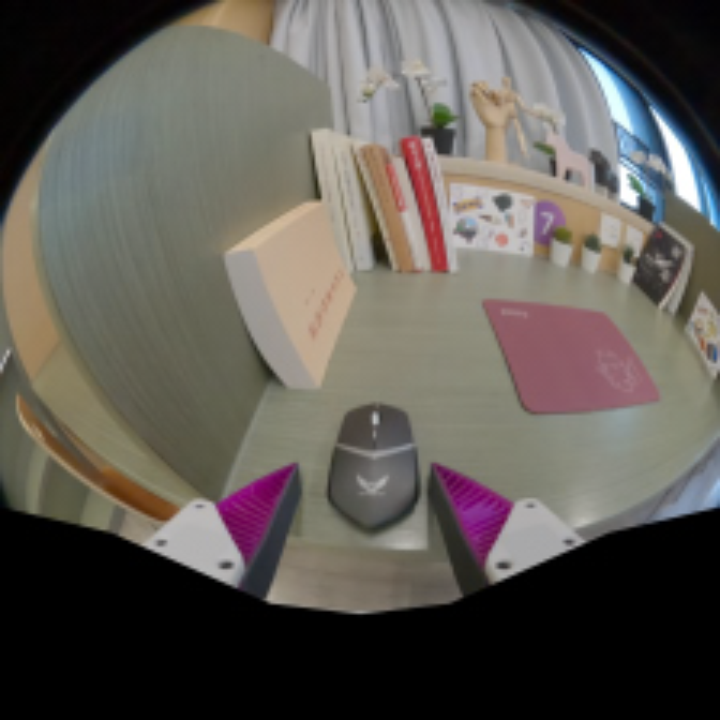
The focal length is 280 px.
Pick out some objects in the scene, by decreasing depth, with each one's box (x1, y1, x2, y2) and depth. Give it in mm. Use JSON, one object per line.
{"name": "small potted plant", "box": [550, 225, 572, 267], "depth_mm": 482}
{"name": "white book", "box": [331, 132, 376, 270], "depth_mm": 422}
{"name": "white book", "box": [392, 158, 431, 270], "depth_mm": 422}
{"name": "white book", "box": [312, 129, 354, 273], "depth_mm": 379}
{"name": "brown book", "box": [360, 145, 418, 273], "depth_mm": 350}
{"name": "red book", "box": [399, 135, 450, 273], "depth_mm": 341}
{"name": "red mouse pad", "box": [482, 299, 659, 415], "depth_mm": 276}
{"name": "beige book", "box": [225, 202, 357, 389], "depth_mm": 256}
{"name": "black computer mouse", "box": [328, 405, 418, 530], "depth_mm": 181}

